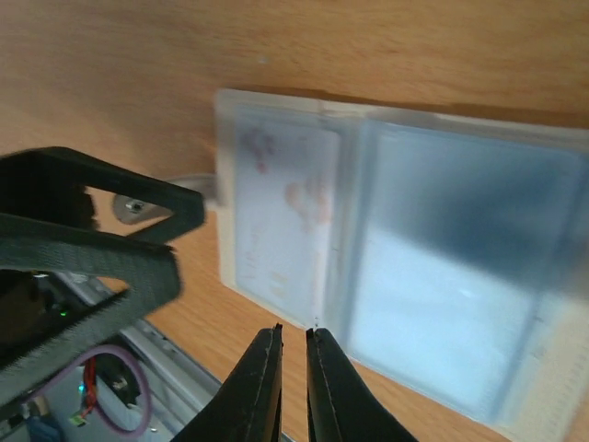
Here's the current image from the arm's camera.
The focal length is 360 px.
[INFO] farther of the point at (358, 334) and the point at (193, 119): point at (193, 119)
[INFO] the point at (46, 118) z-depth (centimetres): 30.2
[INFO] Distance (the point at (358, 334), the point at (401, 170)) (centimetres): 7.2
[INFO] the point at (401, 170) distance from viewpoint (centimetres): 12.1
